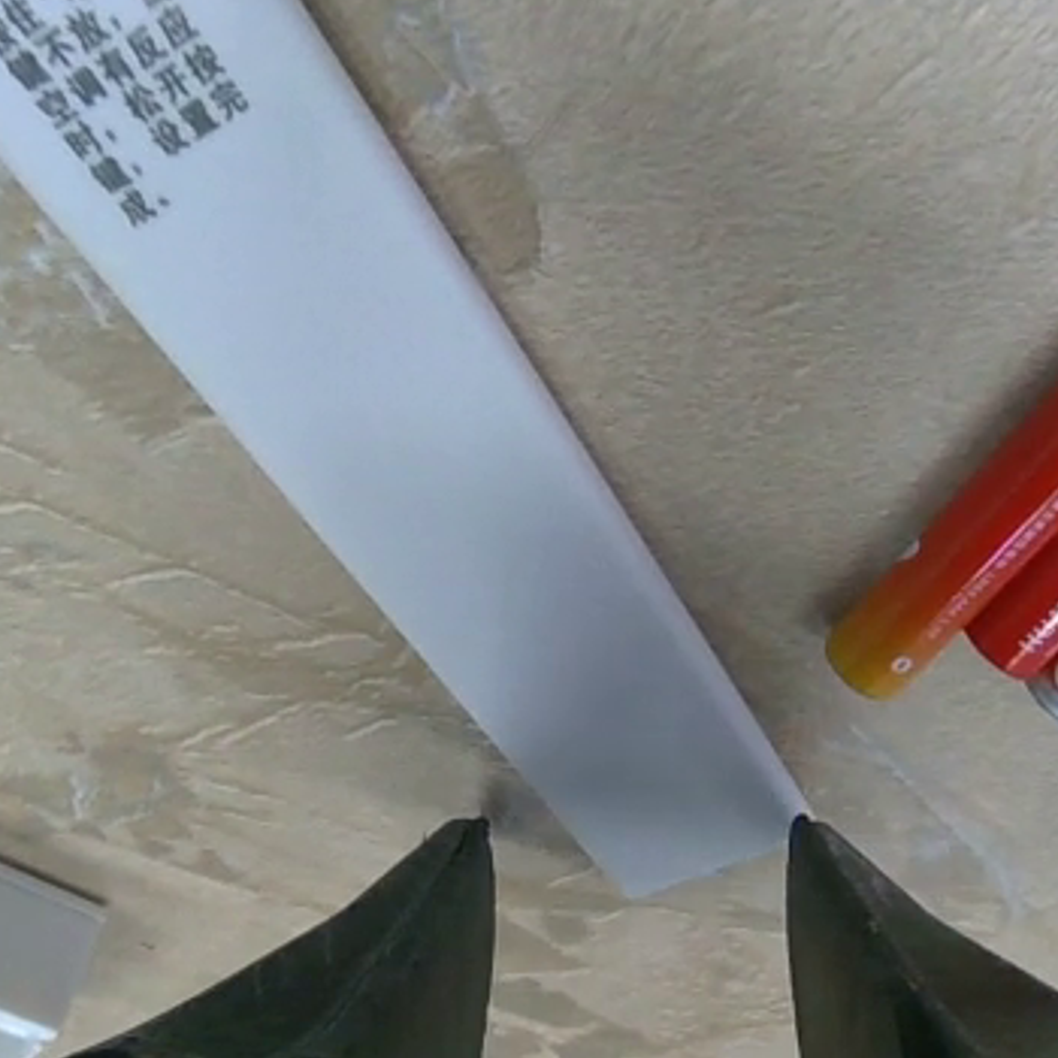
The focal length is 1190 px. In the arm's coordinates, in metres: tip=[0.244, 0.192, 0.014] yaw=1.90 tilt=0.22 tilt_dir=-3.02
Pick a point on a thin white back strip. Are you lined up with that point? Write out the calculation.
Thin white back strip: pixel (164, 101)
Going straight down, the gripper lands at: (637, 823)
Error right in the picture ≈ -0.037 m
Error up in the picture ≈ 0.086 m
Picture right, in the arm's axes = (cos(yaw), sin(yaw)) = (cos(1.90), sin(1.90)) = (-0.323, 0.946)
Picture up, in the arm's axes = (-sin(yaw), cos(yaw)) = (-0.946, -0.323)
Move = error right × picture right + error up × picture up = -0.037 × (-0.323, 0.946) + 0.086 × (-0.946, -0.323) = (-0.069, -0.063) m
New position = tip + move = (0.244, 0.192) + (-0.069, -0.063) = (0.175, 0.129) m
Length of the move = √((-0.069)² + (-0.063)²) = 0.093 m
Lined up (within 0.02 m)? 0.093 ≥ 0.02, so no
